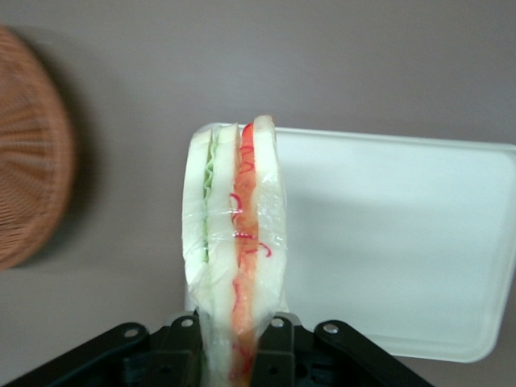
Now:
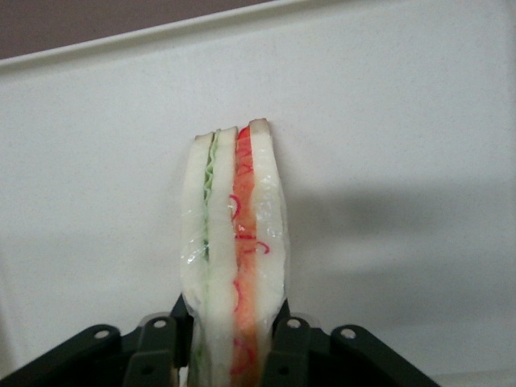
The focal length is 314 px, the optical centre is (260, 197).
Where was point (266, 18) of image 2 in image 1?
[401, 141]
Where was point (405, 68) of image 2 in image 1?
[462, 184]
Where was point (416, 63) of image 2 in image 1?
[468, 184]
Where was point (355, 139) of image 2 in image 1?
[427, 213]
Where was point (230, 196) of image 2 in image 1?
moved
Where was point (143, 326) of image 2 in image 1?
on the gripper
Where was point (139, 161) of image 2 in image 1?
[310, 195]
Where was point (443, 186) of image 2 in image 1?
[463, 247]
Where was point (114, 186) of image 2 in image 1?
[290, 204]
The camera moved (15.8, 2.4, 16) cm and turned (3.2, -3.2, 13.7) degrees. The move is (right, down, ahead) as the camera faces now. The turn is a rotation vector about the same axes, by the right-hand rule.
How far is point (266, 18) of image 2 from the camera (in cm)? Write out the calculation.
Same point in image 1: (401, 141)
Lens distortion: small
Without the rotation = (401, 141) rotated by (-3.2, 3.2, -13.7) degrees = (405, 123)
Disparity in x = 405 - 266 = 139 px
Pixels from centre = 405 - 260 = 145 px
Depth = (focal length × move right - pixels from centre × move ahead) / disparity = (314 × 15.8 - 145 × 16) / 139 = (4961.2 - 2320) / 139 = 2641.2 / 139 = 19.0 cm
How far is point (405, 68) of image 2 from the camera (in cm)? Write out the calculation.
Same point in image 1: (462, 184)
Lens distortion: small
Without the rotation = (462, 184) rotated by (-3.2, 3.2, -13.7) degrees = (479, 150)
Disparity in y = 150 - 68 = 82 px
Pixels from centre = 150 - 197 = -47 px
Depth = (focal length × move down - pixels from centre × move ahead) / disparity = (314 × 2.4 - (-47) × 16) / 82 = (753.6 - (-752)) / 82 = 1505.6 / 82 = 18.4 cm
